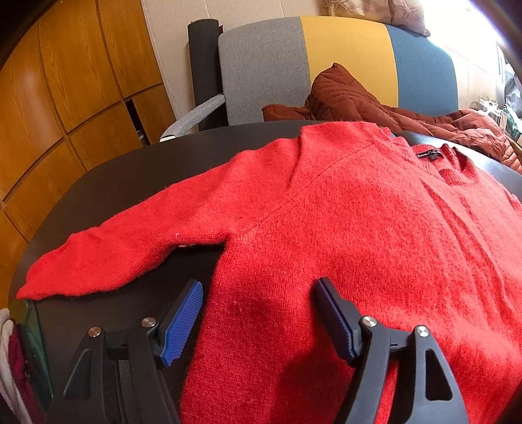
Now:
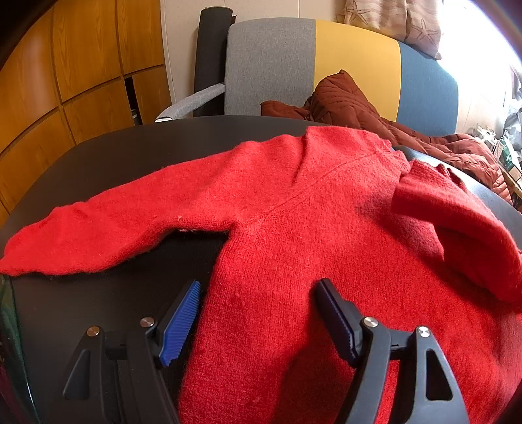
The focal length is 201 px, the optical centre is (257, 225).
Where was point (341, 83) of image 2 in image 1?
[336, 77]
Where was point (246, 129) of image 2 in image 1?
[244, 138]
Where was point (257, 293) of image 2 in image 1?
[253, 299]
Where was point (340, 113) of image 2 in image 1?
[339, 107]
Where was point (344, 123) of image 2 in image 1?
[341, 117]
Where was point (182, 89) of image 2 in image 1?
[184, 104]
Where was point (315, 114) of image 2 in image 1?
[315, 112]
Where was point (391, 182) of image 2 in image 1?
[392, 171]
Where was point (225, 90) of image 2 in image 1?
[226, 100]
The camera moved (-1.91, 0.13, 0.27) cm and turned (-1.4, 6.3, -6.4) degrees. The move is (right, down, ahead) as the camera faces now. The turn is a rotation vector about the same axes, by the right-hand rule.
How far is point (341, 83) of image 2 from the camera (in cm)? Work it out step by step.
Same point in image 1: (336, 77)
Lens distortion: too large to triangulate
Depth by eye ≈ 47.1 cm
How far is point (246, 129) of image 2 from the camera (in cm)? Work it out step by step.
Same point in image 1: (244, 138)
Lens distortion: too large to triangulate
Depth by eye ≈ 29.0 cm
